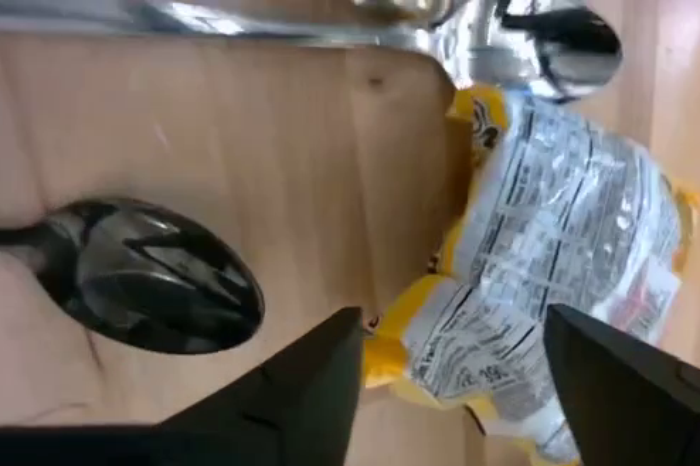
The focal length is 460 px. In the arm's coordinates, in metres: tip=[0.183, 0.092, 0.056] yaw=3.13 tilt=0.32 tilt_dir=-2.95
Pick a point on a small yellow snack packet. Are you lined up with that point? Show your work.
Small yellow snack packet: pixel (564, 255)
Spot straight below the gripper: (424, 286)
Gap right in the image ≈ 0.042 m
Gap up in the image ≈ 0.007 m
Image right, in the arm's axes = (cos(yaw), sin(yaw)) = (cos(3.13), sin(3.13)) = (-1.000, 0.012)
Image up, in the arm's axes = (-sin(yaw), cos(yaw)) = (-0.012, -1.000)
Move = gap right × image right + gap up × image up = 0.042 × (-1.000, 0.012) + 0.007 × (-0.012, -1.000) = (-0.042, -0.006) m
New position = tip + move = (0.183, 0.092) + (-0.042, -0.006) = (0.141, 0.086) m
Distance to move = √((-0.042)² + (-0.006)²) = 0.042 m
Lined up (within 0.02 m)? 0.042 ≥ 0.02, so no
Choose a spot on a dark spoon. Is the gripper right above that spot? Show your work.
Dark spoon: pixel (155, 289)
Spot straight below the gripper: (424, 286)
Gap right in the image ≈ -0.077 m
Gap up in the image ≈ 0.000 m
Image right, in the arm's axes = (cos(yaw), sin(yaw)) = (cos(3.13), sin(3.13)) = (-1.000, 0.012)
Image up, in the arm's axes = (-sin(yaw), cos(yaw)) = (-0.012, -1.000)
Move = gap right × image right + gap up × image up = -0.077 × (-1.000, 0.012) + 0.000 × (-0.012, -1.000) = (0.077, -0.001) m
New position = tip + move = (0.183, 0.092) + (0.077, -0.001) = (0.260, 0.091) m
Distance to move = √(0.077² + (-0.001)²) = 0.077 m
Lined up (within 0.02 m)? 0.077 ≥ 0.02, so no
